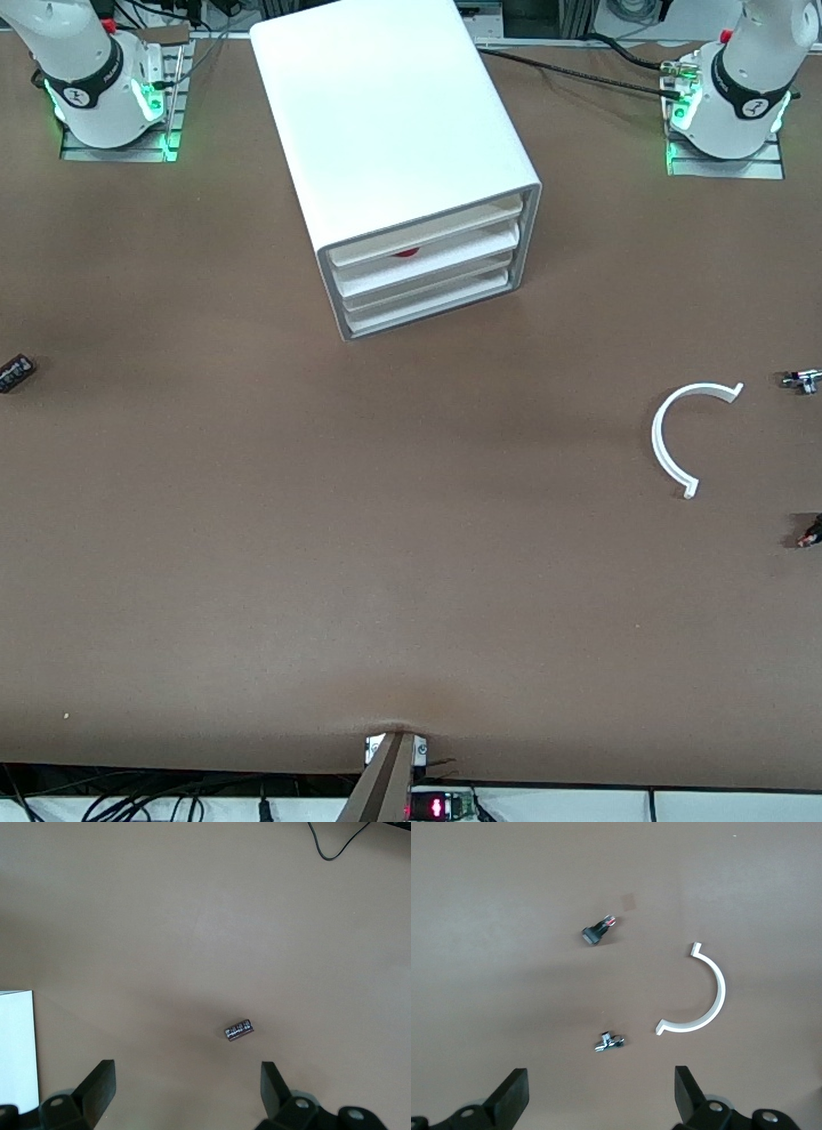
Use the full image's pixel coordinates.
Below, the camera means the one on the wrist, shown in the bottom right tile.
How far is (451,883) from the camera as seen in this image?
1.587ft

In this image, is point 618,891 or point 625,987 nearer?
point 618,891

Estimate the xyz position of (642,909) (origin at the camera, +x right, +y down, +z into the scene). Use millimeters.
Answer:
(44, -129, 465)

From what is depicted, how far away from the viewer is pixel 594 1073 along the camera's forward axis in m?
0.541

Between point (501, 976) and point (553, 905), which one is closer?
point (553, 905)

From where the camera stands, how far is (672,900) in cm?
45.7

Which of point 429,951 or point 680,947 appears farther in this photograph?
point 429,951

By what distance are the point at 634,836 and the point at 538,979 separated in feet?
1.077

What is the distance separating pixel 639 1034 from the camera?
51.5 centimetres

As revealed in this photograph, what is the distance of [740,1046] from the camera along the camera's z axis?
1.650ft

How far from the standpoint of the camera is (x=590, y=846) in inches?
17.72

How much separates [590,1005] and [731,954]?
292 millimetres

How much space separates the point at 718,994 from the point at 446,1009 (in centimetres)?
57.3

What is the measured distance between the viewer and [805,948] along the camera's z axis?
0.455m

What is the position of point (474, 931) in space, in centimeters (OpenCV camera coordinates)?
(-29.2, -9.6, 49.9)

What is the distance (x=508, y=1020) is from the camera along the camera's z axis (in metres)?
0.533

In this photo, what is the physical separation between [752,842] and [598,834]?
0.270 meters
